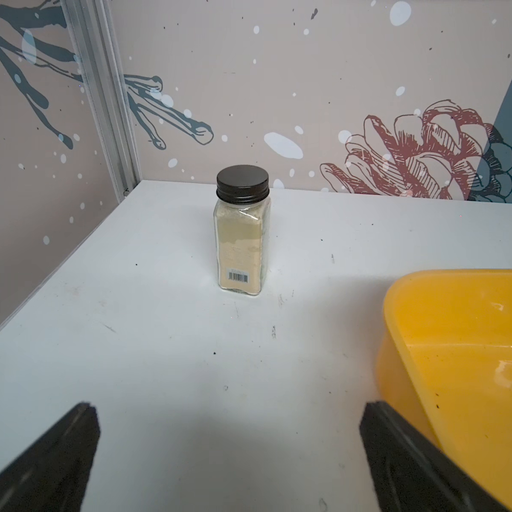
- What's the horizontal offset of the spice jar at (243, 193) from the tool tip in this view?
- 0.9 centimetres to the right.
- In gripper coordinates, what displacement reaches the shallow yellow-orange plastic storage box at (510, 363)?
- 20.0 centimetres to the right, 7.3 centimetres down, 8.6 centimetres forward.
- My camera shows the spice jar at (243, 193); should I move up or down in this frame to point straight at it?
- Up.
